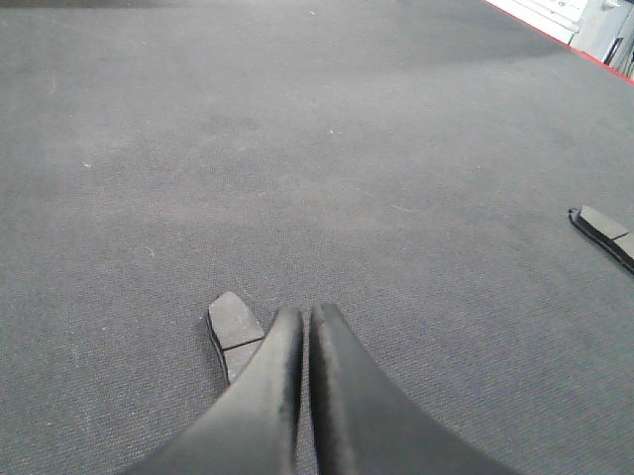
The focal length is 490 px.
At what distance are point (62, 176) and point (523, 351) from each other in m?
0.439

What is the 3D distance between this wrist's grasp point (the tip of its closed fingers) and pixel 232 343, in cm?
23.9

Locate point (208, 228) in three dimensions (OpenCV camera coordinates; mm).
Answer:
(-88, 11, 447)

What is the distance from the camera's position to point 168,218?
450 millimetres

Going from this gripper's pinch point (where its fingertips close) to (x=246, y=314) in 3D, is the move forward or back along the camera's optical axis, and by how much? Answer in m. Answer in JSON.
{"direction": "forward", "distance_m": 0.245}

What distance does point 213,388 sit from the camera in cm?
33.2

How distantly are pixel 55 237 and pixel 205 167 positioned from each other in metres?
0.160

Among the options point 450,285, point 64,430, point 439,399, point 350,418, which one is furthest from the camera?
point 450,285

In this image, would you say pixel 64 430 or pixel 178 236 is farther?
pixel 178 236

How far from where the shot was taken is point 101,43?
2.335 feet

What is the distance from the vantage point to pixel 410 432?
67 mm

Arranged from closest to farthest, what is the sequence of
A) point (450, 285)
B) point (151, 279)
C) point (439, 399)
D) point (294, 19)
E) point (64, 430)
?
point (64, 430) → point (439, 399) → point (151, 279) → point (450, 285) → point (294, 19)

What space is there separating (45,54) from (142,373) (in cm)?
52.0

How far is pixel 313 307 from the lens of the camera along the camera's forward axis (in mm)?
395

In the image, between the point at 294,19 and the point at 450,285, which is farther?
the point at 294,19

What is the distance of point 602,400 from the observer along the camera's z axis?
1.202 ft

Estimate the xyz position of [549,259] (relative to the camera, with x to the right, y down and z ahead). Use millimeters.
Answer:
(236, 42, 476)

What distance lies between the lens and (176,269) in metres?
0.405

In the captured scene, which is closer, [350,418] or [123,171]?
[350,418]

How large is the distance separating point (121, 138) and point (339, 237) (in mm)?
266

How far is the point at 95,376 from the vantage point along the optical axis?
32.7 cm

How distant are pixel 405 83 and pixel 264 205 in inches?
14.77

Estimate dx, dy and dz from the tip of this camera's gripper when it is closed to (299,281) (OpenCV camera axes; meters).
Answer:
(-0.005, 0.025, 0.293)

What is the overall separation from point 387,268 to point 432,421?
0.373 metres

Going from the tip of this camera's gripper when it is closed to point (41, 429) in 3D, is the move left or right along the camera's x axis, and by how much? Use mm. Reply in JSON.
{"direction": "left", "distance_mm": 159}

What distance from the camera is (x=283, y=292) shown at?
40.2cm

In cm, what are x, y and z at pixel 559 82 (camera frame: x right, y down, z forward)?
(42.5, -22.3, 82.4)
